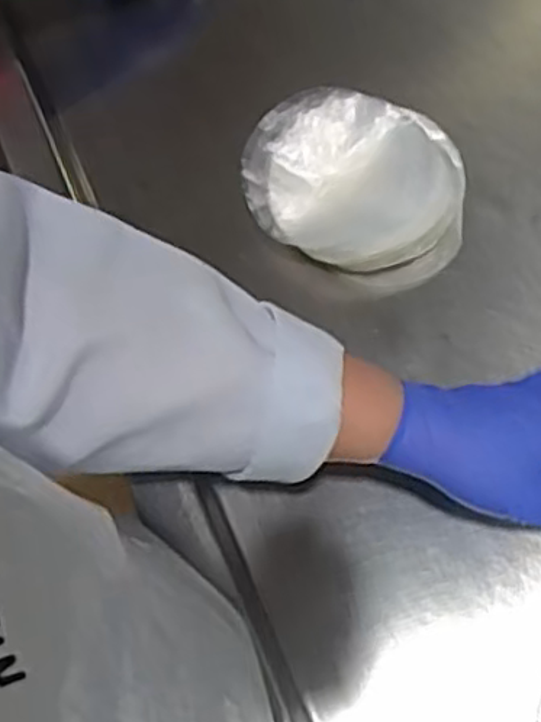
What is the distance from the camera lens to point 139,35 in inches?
29.13

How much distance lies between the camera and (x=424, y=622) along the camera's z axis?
1.773ft

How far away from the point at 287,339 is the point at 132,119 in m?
0.430

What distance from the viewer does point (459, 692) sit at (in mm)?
526

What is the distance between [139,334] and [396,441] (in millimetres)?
140

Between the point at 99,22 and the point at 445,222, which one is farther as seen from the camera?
the point at 99,22

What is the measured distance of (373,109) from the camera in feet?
1.969

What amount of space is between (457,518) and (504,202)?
9.14 inches

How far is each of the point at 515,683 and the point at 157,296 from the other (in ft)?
1.042

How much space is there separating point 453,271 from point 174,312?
27.4 centimetres

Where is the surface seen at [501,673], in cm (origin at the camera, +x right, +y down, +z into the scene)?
(14.0, 18.4, 52.3)

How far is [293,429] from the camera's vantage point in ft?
1.400

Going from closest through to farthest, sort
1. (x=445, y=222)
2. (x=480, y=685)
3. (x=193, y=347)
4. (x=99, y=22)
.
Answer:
(x=193, y=347) < (x=480, y=685) < (x=445, y=222) < (x=99, y=22)

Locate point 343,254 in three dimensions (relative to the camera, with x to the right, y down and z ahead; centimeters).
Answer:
(5.0, -7.4, 58.1)

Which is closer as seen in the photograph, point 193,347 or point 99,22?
point 193,347

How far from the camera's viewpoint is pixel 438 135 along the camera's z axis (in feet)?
2.047

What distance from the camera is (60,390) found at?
1.308ft

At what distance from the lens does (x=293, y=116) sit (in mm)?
601

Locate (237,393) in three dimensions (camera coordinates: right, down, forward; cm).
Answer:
(-1.4, 1.4, 41.2)

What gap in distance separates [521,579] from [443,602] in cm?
5.1

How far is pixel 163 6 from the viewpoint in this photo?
28.73 inches

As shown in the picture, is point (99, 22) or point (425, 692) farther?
point (99, 22)

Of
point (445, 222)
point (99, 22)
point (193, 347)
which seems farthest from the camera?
point (99, 22)
